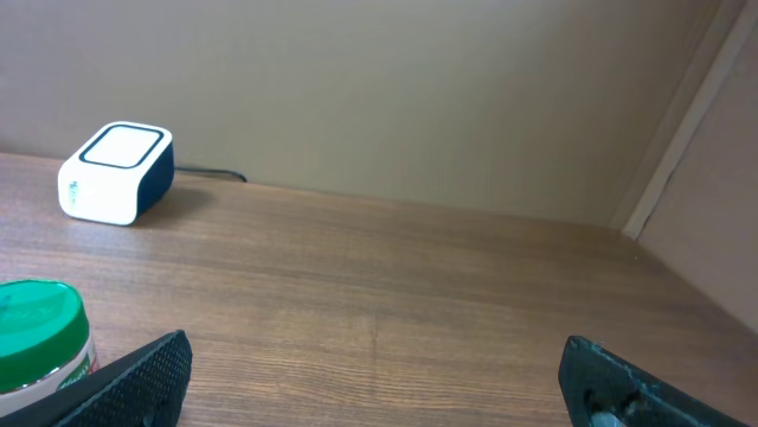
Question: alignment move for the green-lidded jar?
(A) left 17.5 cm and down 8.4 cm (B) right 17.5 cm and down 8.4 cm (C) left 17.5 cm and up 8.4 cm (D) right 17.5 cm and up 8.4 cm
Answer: A

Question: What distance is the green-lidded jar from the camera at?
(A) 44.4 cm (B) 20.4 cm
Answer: B

